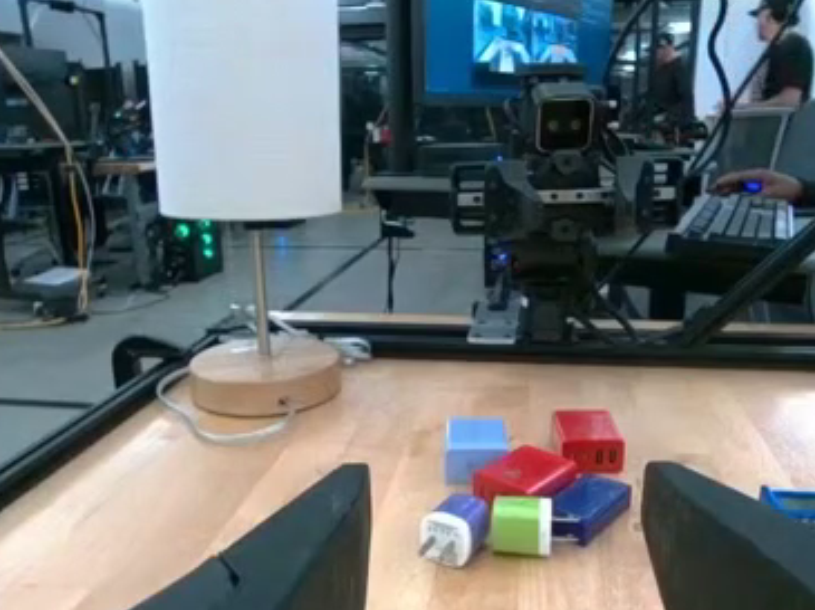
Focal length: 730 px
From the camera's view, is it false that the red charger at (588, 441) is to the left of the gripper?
Yes.
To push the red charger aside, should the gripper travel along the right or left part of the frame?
Right.
